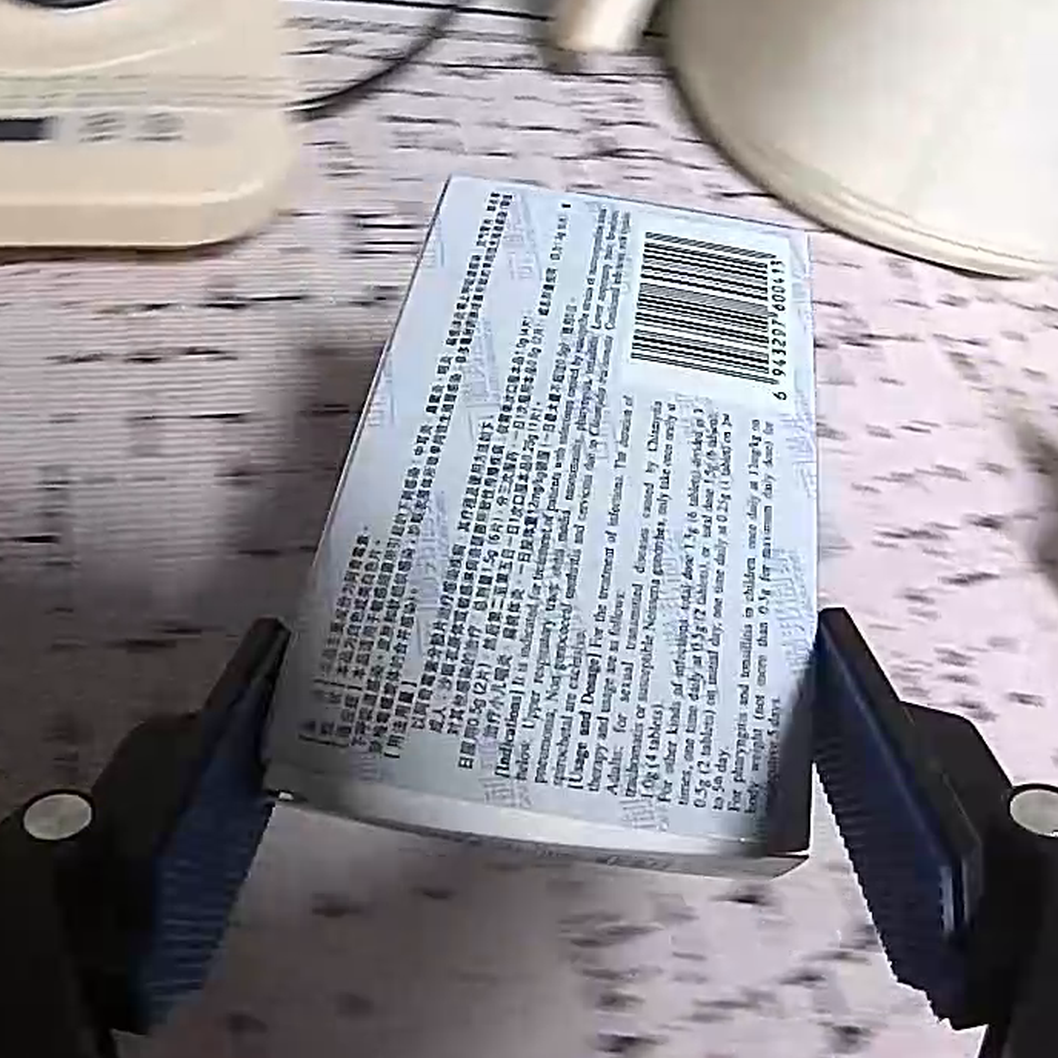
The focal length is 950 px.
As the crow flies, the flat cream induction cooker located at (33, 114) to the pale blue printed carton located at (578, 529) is 22.3 cm.
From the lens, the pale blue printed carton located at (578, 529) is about 11.7 cm away.
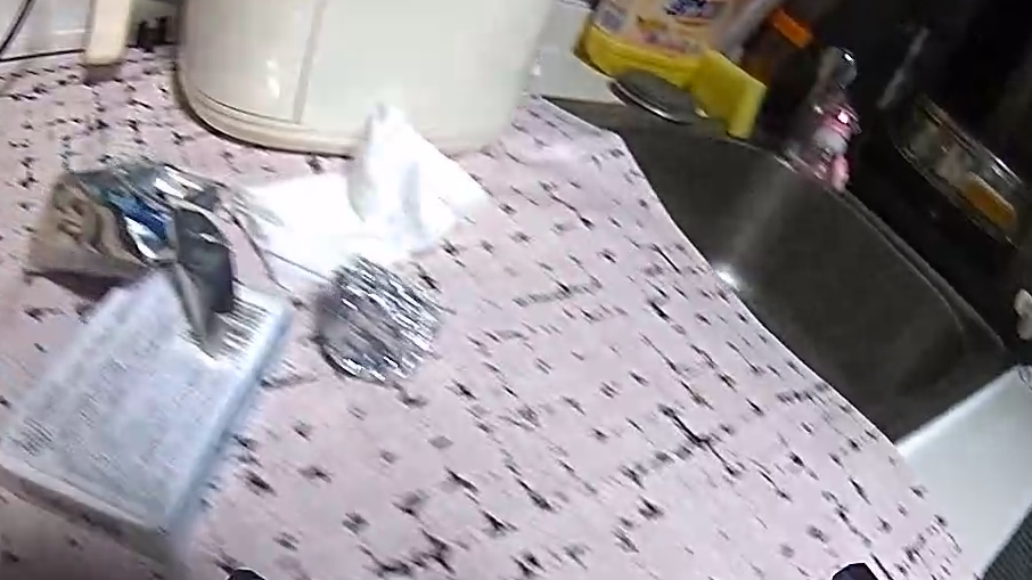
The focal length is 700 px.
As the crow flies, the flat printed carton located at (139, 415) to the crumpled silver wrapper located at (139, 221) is 7.8 cm.
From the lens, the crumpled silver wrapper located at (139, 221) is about 21.4 cm away.
